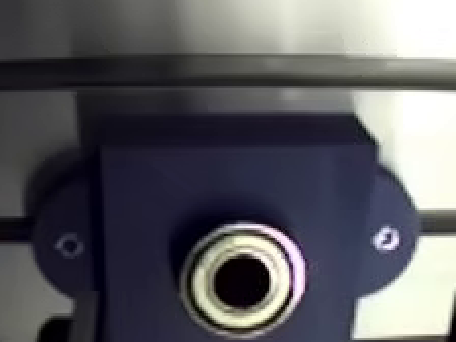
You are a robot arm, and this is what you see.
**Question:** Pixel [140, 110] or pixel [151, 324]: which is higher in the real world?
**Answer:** Pixel [151, 324] is higher.

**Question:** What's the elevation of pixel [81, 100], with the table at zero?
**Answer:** Its height is 0.0in.

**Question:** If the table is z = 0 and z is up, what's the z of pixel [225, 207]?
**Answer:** It's 1.0in up.

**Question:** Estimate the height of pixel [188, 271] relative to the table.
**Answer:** It's 1.2in up.

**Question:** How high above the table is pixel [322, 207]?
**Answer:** Its height is 1.0in.

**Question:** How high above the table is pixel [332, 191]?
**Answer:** Its height is 1.0in.

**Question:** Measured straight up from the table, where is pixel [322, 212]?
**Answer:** Its height is 1.0in.

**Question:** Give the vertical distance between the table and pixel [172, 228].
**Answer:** It's 1.0in up.

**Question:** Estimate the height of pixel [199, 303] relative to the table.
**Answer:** Its height is 1.3in.

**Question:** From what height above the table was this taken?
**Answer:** The camera is at 8.3in.

